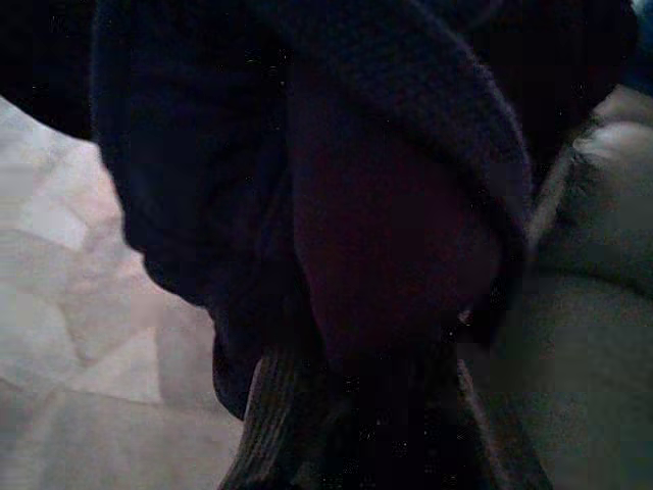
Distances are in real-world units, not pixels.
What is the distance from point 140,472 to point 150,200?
0.782 meters

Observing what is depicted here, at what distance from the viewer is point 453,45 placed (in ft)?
0.173

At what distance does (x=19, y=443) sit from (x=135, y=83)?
33.35 inches

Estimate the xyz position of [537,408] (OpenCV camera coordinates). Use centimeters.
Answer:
(23.6, 18.8, 46.2)

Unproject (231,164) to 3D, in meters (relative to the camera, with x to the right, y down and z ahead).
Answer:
(-0.019, -0.015, 0.084)

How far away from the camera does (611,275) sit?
19.57 inches

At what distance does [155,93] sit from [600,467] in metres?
0.518

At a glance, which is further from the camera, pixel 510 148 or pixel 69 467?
pixel 69 467

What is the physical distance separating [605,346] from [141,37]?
1.860 ft

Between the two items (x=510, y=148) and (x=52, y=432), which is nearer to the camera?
(x=510, y=148)

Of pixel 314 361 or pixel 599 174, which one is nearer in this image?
pixel 314 361

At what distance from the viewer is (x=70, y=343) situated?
803mm

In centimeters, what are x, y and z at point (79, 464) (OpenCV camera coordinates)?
(-40.8, 37.1, 68.7)

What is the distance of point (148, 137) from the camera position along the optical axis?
0.279ft

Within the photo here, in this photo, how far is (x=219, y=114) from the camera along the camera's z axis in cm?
8.1

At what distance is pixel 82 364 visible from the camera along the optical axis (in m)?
0.785

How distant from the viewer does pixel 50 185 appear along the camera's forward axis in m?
1.039

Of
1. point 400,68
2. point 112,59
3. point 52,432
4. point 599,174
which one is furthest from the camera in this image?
point 52,432

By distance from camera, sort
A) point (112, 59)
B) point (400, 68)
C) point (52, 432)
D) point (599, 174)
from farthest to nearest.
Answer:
1. point (52, 432)
2. point (599, 174)
3. point (112, 59)
4. point (400, 68)

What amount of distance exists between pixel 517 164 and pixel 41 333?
0.960 metres

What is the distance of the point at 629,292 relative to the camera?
49.4cm

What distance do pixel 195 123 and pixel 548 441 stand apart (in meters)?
0.497

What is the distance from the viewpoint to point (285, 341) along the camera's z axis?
6.4cm
